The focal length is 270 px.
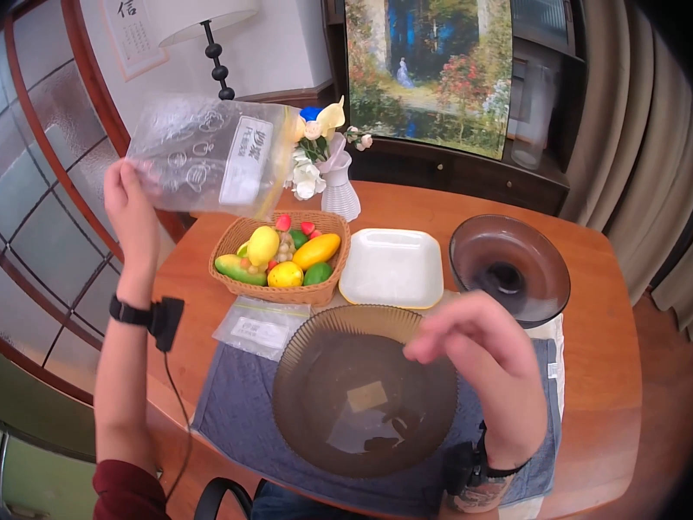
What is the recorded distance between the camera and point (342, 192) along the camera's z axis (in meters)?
0.616

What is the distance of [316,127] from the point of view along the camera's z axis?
0.452 meters

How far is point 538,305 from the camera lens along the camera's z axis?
38.6 centimetres

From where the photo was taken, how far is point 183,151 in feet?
0.799

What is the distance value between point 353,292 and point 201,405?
1.204ft

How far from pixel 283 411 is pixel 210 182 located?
31.6 cm

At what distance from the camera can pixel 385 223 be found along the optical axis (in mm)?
647

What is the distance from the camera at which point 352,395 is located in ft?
1.284

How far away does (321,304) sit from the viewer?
19.61 inches

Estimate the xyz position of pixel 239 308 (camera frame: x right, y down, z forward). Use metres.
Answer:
(-0.219, 0.098, 0.509)

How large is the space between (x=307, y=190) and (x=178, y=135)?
1.015 feet

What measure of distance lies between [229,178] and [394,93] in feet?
2.488

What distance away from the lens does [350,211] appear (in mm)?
644

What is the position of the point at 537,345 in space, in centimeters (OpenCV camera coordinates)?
(36.6, 15.5, 38.8)

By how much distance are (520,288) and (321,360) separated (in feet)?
1.263

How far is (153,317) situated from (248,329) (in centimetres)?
24.5

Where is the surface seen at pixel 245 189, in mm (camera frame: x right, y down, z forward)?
(-123, -88, 304)

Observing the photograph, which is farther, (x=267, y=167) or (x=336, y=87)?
(x=336, y=87)

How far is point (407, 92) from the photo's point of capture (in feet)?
2.503
